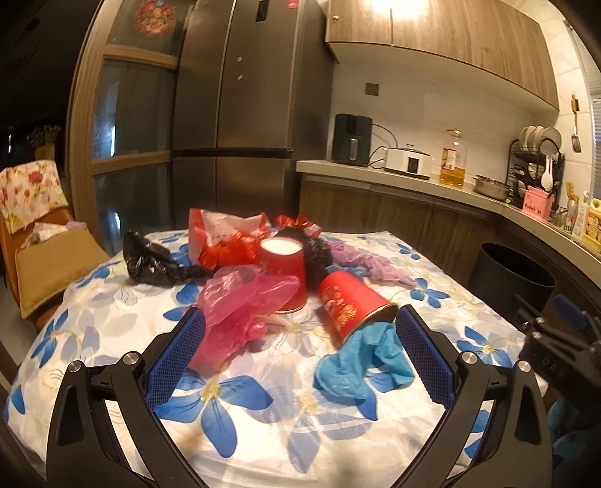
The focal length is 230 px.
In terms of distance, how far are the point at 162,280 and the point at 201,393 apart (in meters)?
0.189

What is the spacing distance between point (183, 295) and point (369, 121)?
1.323 meters

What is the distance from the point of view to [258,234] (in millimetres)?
422

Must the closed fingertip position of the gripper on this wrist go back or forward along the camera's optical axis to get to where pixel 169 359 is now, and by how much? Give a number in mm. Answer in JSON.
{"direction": "back", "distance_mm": 61}

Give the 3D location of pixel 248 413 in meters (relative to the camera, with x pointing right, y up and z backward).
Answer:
(-0.041, -0.138, -0.151)

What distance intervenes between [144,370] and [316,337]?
220 mm

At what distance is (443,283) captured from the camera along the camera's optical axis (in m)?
0.407

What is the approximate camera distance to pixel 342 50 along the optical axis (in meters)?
1.002

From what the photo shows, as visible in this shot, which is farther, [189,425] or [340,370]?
[340,370]

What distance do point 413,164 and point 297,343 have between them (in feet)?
3.757

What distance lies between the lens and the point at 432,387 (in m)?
0.066

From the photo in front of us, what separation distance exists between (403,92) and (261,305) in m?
1.609

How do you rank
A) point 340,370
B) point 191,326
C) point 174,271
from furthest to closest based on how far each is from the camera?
1. point 174,271
2. point 340,370
3. point 191,326

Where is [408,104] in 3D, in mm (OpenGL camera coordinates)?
(720, 928, -1201)

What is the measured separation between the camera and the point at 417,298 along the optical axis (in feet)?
1.122

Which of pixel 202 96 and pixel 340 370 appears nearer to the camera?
pixel 340 370

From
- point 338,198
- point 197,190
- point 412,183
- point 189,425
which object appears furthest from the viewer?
point 197,190

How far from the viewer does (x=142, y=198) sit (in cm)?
107.9

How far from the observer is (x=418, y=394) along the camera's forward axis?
186 mm

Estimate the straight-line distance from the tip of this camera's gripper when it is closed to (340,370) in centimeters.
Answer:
11.1

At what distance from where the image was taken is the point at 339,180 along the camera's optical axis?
1003 millimetres

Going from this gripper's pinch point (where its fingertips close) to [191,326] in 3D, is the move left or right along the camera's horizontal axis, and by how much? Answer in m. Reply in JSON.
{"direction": "left", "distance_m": 0.047}

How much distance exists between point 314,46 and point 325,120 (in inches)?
20.93

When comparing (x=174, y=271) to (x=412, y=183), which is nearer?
(x=174, y=271)

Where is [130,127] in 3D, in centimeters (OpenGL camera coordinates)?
(-88.7, 62.3, -85.7)

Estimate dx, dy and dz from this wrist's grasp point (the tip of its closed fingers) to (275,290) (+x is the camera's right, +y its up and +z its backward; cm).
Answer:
(-2.4, -1.1, -10.4)

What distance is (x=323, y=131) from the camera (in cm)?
134.3
